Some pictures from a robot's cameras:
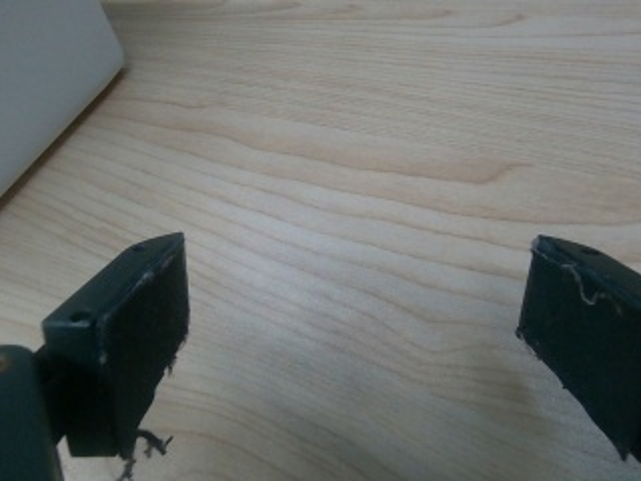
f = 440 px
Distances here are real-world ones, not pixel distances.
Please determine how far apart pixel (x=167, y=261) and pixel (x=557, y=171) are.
Somewhere around 5 in.

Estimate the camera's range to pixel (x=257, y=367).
The camera is 5 in from pixel (x=257, y=367).

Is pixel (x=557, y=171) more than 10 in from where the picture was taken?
No

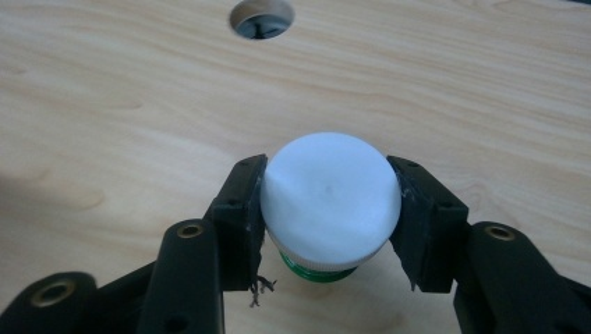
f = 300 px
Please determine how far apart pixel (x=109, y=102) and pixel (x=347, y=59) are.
About 6 in apart.

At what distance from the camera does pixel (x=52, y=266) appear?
I'd estimate 6 in.

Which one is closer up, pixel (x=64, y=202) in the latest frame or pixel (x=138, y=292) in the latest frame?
That's pixel (x=138, y=292) in the latest frame.

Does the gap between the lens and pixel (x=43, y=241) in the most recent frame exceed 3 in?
Yes

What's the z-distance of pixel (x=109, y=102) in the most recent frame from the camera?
Depth: 8 in.

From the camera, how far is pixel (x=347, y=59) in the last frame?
Roughly 8 in from the viewpoint.

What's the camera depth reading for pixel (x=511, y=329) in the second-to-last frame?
5 in.

